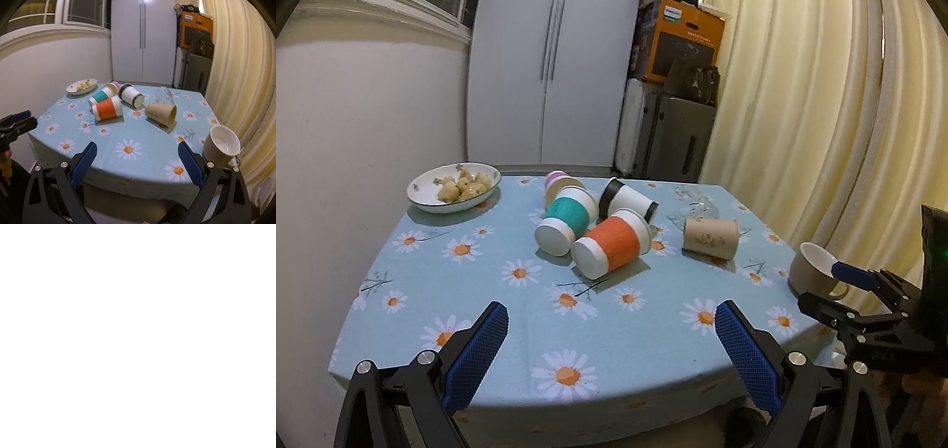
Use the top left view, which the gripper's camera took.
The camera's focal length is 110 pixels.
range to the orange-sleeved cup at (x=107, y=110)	0.3m
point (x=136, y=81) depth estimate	1.7m
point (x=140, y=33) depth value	1.2m
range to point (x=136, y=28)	1.2m
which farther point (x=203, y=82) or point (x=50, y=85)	point (x=203, y=82)
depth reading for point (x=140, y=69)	1.6m
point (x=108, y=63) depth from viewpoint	1.5m
